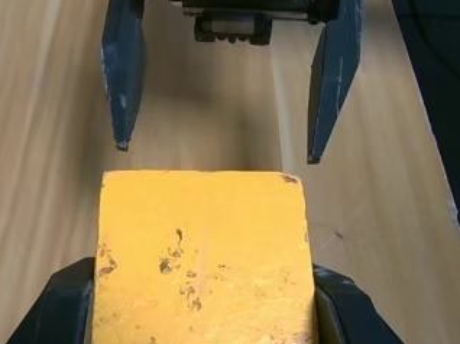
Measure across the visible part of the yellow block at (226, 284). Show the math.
Physical size ≈ 3.9 cm
Opposite edges: (96, 284), (311, 284)
Size in the image = 311 − 96 = 215 px
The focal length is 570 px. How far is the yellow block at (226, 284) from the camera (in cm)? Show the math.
Depth = focal length × physical size ÷ size in the image = 570 × 3.9 ÷ 215 = 10.3 cm
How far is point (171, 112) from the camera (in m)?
0.33
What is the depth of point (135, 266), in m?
0.10
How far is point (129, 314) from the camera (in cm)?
10.2
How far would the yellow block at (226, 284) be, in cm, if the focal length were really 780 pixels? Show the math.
Depth = focal length × physical size ÷ size in the image = 780 × 3.9 ÷ 215 = 14.1 cm
